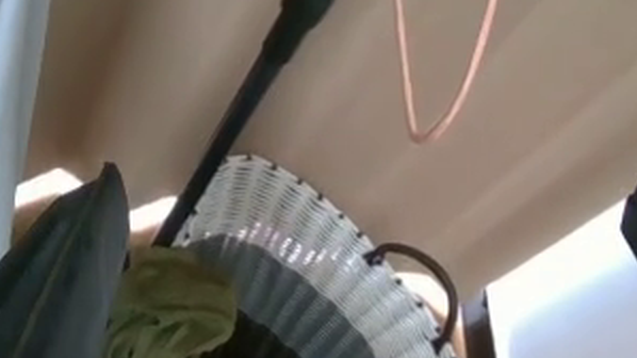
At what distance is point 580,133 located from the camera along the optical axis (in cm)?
104.4

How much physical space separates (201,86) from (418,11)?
0.973ft

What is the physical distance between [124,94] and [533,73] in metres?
0.56

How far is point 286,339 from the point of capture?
1070 mm

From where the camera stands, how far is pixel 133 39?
86.4 centimetres

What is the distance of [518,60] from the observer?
920 mm

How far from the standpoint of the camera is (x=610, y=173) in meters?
1.12

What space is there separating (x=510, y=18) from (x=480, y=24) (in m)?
0.04

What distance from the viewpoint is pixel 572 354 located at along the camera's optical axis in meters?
1.16

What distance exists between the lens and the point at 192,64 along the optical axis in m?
0.89

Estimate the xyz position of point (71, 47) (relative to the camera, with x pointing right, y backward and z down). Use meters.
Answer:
(-0.309, -0.884, -0.163)

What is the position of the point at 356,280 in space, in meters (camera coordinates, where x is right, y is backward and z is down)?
(0.052, -0.914, 0.136)

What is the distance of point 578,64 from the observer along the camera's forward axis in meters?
0.93

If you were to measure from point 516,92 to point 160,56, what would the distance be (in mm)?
486

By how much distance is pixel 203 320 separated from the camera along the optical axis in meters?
0.66

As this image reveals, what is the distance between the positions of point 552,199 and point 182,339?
0.77 m

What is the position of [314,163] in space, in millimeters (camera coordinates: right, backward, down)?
(-5, -1104, -23)

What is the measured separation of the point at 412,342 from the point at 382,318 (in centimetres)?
5.4
